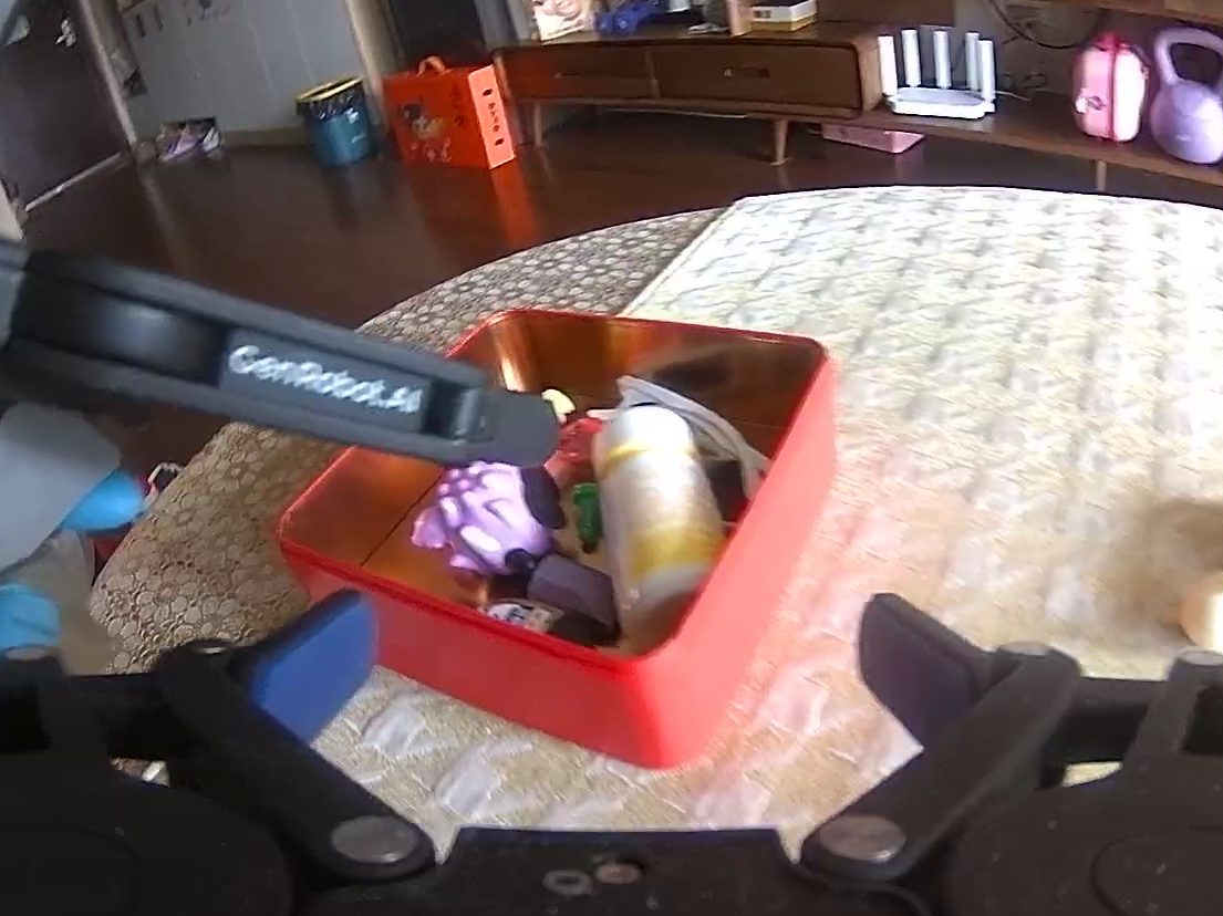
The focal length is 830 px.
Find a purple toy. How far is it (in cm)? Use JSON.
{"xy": [480, 516], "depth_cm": 32.1}
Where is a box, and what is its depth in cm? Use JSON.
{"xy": [449, 116], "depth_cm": 236.3}
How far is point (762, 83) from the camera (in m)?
1.834
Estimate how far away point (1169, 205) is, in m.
0.517
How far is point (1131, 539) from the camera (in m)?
0.296
